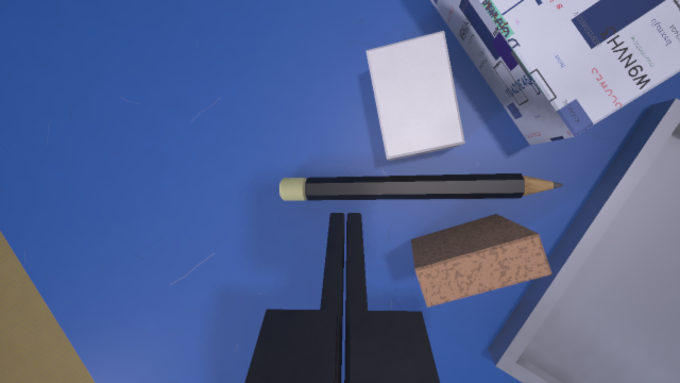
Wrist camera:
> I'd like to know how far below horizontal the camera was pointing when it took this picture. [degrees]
~80 degrees.
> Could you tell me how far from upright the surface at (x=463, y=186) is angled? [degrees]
~89 degrees.
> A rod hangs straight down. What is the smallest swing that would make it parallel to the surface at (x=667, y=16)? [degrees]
~90 degrees.
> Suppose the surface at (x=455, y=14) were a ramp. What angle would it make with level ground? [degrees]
~90 degrees.
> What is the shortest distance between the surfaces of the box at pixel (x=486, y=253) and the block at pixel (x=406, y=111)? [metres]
~0.034 meters.
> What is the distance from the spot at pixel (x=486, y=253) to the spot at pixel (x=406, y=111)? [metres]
~0.061 meters.
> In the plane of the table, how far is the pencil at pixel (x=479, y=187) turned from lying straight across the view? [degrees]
~1 degree.
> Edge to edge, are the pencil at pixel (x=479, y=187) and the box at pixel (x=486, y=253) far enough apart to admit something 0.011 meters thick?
No.
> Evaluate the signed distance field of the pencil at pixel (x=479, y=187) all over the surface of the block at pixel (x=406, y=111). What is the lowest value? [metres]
~0.007 meters.
